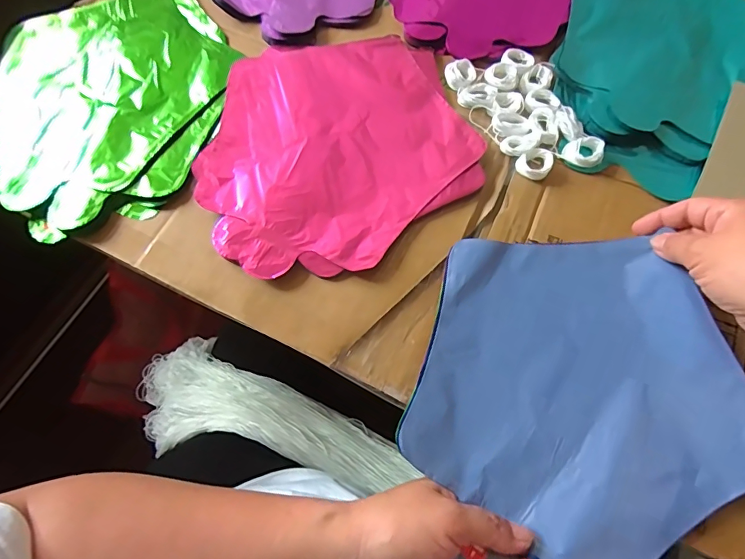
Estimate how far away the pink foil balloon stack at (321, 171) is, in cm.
39.6
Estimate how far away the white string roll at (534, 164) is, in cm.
38.0
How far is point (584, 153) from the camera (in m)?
0.38
